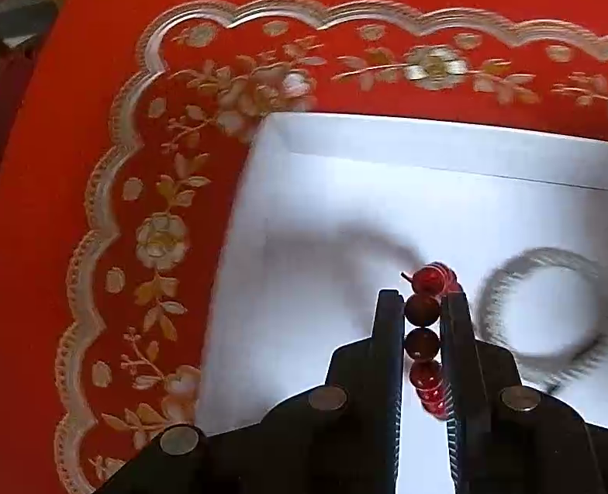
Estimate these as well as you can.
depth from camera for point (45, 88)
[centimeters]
25.7 cm
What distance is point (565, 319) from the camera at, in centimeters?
17.5 cm
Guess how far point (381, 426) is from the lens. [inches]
2.9 in
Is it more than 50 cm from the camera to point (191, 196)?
No
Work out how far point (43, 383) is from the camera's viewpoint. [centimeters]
21.3 cm
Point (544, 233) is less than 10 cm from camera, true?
No
